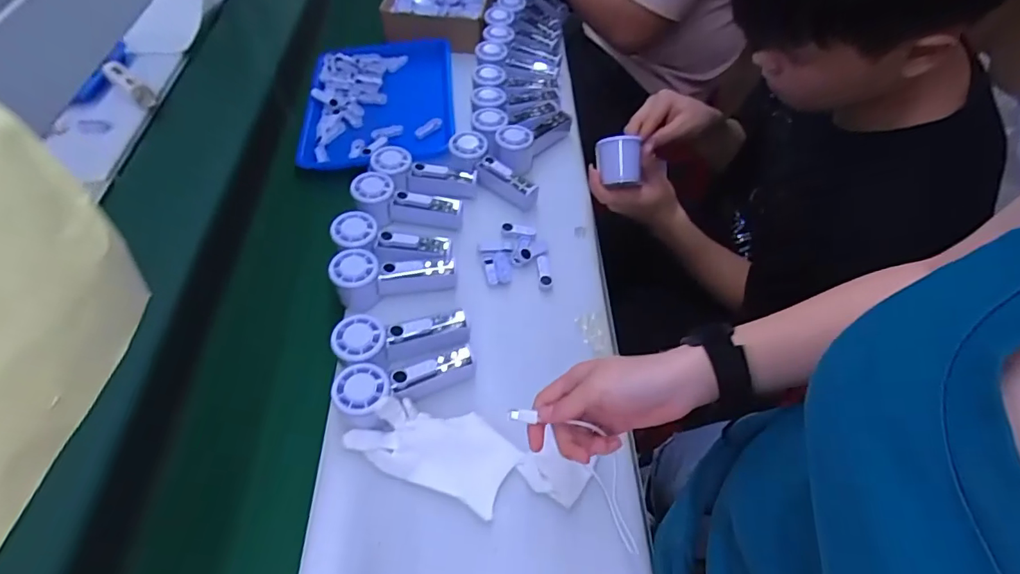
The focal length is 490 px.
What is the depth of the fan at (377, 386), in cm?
53.7
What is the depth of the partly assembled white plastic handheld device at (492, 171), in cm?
73.0
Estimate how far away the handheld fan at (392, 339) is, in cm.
56.8
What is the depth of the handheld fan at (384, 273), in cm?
62.0
